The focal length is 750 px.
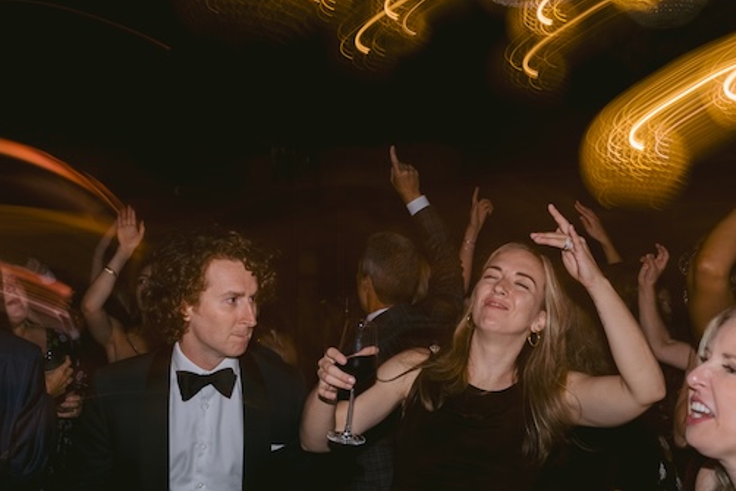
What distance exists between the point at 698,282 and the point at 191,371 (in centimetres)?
216

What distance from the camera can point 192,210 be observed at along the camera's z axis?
1015 cm

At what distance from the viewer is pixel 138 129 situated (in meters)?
10.5

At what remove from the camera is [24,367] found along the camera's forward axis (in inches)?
103

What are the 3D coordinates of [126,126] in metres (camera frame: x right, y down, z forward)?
(-3.40, -1.68, 10.57)

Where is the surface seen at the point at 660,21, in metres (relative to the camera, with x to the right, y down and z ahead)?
(2.38, -1.83, 6.04)

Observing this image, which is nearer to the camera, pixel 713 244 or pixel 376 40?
pixel 713 244

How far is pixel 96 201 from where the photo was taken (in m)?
10.7

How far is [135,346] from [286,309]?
4982mm

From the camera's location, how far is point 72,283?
368 inches

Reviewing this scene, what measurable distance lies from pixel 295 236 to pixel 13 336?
6.66 metres

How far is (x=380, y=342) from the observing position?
3.25 m

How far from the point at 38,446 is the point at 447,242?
2006 millimetres

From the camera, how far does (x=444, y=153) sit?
8.42 metres

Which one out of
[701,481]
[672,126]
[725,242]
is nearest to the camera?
[701,481]

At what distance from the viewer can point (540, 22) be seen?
6.49 m

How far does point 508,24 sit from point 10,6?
4.95m

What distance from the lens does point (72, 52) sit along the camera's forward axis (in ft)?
30.4

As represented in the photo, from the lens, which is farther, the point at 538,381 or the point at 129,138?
the point at 129,138

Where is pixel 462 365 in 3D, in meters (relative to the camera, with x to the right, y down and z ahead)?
(0.35, 0.44, 2.74)

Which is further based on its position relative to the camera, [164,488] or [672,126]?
[672,126]

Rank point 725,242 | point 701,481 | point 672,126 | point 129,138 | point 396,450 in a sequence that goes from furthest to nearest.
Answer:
point 129,138
point 672,126
point 725,242
point 396,450
point 701,481

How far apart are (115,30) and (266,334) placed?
542 centimetres
